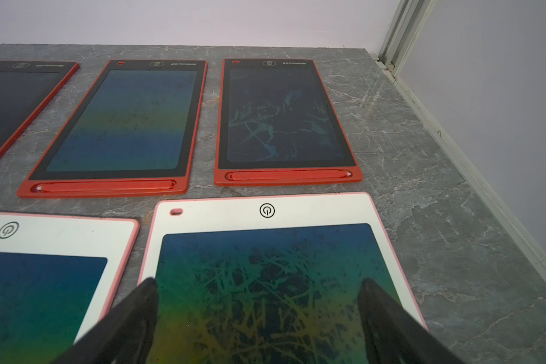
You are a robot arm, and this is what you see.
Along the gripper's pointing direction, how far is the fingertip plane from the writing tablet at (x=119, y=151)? 0.150 m.
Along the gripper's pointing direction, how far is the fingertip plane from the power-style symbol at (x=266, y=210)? 0.096 m.
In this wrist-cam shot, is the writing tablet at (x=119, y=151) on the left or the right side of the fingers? Looks like left.
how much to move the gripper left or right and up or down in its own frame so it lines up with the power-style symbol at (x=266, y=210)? Go 0.008 m to the right and 0.033 m down.
